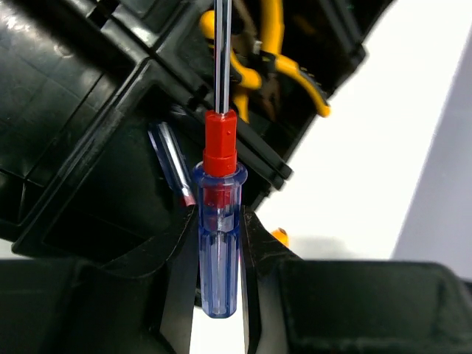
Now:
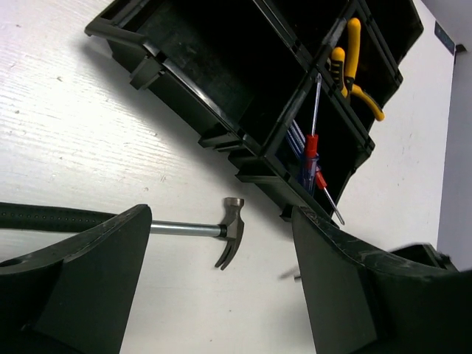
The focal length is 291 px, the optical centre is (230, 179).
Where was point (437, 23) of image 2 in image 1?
out of view
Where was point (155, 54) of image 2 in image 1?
out of view
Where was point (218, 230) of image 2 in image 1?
hidden
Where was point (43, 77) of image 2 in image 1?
out of view
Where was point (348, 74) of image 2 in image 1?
[265, 47]
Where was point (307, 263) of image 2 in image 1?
on the gripper
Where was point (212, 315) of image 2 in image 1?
out of view
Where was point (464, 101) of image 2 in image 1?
out of view
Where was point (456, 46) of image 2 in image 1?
out of view
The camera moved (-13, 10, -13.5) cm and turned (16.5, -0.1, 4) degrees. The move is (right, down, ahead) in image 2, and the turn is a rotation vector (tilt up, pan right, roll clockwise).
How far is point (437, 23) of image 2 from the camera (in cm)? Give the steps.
Match in image 1: out of view, so can't triangulate
Depth by eye ≈ 64.5 cm
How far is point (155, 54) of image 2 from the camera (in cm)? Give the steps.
Match in image 1: out of view, so can't triangulate
Depth by eye ≈ 21.3 cm
